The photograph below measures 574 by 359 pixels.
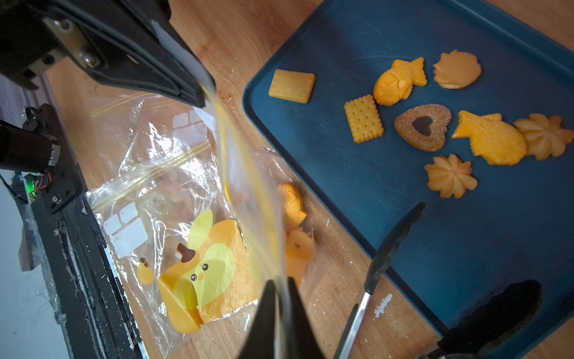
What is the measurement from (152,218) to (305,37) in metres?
0.31

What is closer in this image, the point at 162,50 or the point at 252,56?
the point at 162,50

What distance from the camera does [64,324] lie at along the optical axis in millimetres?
307

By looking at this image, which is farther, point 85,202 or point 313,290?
point 85,202

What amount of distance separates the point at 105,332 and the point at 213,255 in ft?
0.68

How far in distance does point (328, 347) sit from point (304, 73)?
1.000 feet

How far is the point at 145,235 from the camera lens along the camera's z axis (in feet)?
0.86

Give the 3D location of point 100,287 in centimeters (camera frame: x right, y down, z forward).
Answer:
(-27.3, 16.0, 30.6)

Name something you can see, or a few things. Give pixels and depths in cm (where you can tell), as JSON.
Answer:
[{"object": "clear resealable bag", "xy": [248, 186]}, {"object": "fish cookie", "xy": [293, 202], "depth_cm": 24.0}]

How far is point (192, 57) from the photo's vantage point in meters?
0.10

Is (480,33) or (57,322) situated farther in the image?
(57,322)

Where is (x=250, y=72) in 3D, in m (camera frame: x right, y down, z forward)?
(-0.045, -0.140, 0.295)

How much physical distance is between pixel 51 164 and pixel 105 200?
0.18 metres

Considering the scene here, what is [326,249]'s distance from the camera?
238 millimetres

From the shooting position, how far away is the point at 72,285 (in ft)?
1.03

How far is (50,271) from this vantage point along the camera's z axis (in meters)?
0.33

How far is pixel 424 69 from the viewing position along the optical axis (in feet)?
0.77

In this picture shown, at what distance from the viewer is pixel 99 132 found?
33.2 centimetres
